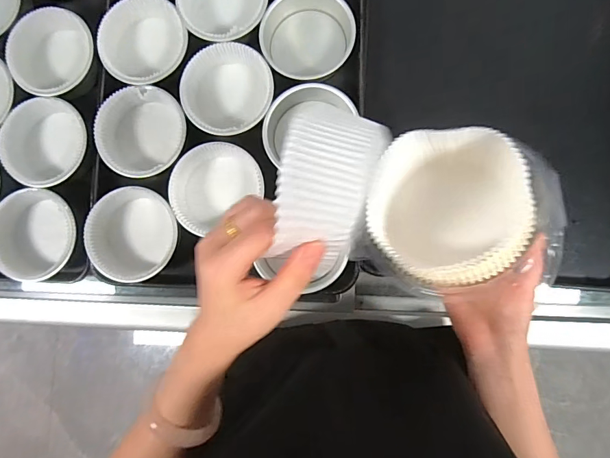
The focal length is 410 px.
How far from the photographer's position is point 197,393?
30.1 cm

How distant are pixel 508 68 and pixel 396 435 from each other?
56.7 cm

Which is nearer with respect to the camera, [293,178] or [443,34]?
[293,178]

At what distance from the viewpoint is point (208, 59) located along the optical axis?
597 mm

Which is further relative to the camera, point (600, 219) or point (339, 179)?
point (600, 219)

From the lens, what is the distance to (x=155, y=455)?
317 millimetres

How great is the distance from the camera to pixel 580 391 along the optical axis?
1.341 meters

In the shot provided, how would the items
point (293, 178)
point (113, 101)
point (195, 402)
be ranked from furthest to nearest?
point (113, 101), point (195, 402), point (293, 178)

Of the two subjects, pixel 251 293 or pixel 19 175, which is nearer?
pixel 251 293

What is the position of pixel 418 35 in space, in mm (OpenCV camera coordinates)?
(174, -303, 634)

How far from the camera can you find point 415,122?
0.649 metres

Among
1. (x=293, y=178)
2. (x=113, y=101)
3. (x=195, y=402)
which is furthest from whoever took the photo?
(x=113, y=101)

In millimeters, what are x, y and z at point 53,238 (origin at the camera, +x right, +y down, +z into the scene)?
(-417, 15, 657)

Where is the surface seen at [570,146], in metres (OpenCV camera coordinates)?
(0.383, -0.122, 0.613)

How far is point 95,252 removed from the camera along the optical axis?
589mm

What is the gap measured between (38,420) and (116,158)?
4.115 feet

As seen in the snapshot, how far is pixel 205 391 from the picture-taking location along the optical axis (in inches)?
11.94

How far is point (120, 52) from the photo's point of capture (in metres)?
0.623

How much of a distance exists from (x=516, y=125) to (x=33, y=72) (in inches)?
30.03

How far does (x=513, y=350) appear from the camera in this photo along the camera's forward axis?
39.3 cm

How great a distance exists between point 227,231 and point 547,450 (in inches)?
13.57

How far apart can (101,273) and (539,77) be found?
0.713 metres

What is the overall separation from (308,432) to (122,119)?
534 mm
